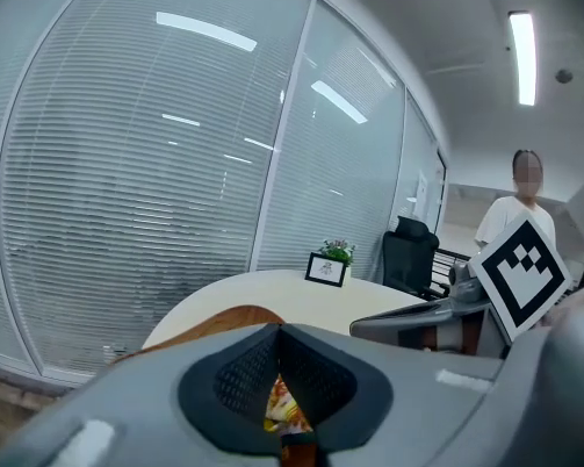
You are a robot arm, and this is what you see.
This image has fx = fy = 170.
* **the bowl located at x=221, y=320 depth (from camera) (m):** 0.215
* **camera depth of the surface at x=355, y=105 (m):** 0.899
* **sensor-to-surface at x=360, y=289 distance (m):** 0.689
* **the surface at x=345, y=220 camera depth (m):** 1.017
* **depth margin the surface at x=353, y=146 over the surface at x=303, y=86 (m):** 0.257
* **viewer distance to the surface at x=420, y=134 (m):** 1.546
